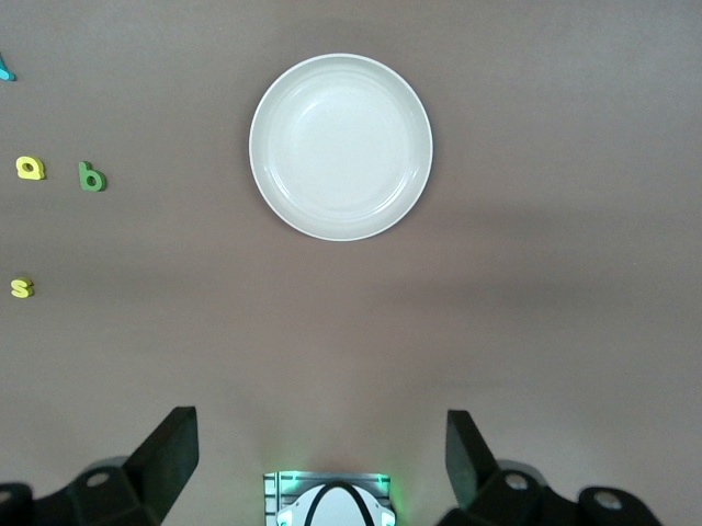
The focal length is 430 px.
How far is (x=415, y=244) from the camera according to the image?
0.517m

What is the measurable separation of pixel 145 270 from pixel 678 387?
2.413ft

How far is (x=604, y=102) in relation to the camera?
0.464 m

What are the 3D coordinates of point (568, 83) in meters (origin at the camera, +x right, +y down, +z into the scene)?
(0.233, -0.197, 0.457)

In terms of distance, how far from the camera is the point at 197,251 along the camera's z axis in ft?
1.698

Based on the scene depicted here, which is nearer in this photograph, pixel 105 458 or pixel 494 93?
pixel 494 93

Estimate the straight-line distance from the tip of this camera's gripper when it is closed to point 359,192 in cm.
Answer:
35.7

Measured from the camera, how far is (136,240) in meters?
0.512

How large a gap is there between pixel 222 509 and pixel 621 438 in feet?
2.030

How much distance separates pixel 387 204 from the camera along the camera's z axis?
49.0cm

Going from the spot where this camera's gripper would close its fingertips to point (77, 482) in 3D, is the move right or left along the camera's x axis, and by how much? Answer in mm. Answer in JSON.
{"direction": "left", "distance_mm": 57}

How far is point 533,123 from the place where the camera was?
1.543ft

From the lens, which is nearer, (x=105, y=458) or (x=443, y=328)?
(x=443, y=328)

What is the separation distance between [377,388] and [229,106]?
40.4 centimetres

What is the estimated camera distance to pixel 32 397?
0.588 meters

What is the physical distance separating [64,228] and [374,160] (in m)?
0.380

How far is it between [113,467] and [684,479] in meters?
0.827

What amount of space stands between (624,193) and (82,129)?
625 mm

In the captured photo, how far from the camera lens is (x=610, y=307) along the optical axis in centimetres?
54.8

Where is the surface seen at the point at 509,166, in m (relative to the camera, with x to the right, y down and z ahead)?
(0.179, -0.114, 0.486)

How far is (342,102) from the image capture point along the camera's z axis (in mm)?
456

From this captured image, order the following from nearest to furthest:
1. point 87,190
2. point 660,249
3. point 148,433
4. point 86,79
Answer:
point 86,79
point 87,190
point 660,249
point 148,433

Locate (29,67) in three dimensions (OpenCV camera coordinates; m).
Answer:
(-0.341, -0.208, 0.443)

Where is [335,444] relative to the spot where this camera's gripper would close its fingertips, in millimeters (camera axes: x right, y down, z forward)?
(-17, 205, 458)

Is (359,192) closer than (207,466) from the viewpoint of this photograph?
Yes

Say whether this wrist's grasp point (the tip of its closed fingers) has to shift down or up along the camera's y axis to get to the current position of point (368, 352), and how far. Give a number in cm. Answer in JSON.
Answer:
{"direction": "down", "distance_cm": 5.7}

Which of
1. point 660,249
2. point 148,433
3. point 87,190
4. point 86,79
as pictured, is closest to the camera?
point 86,79
